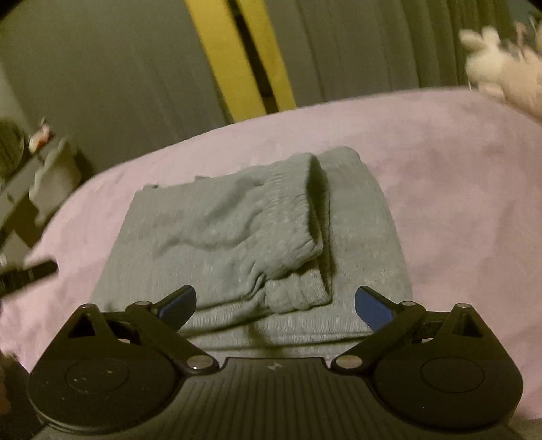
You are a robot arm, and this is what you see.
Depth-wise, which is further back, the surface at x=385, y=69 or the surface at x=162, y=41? Looks like the surface at x=385, y=69.
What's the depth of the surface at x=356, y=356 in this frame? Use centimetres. Looks like 6.0 centimetres.
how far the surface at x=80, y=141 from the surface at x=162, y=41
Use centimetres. That's roughly 102.2 centimetres.
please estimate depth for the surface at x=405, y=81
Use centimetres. Roughly 104.7 centimetres from the viewpoint.
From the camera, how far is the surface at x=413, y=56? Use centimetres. About 94.3 centimetres from the camera.
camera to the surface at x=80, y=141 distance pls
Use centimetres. Maybe 131.0 centimetres.
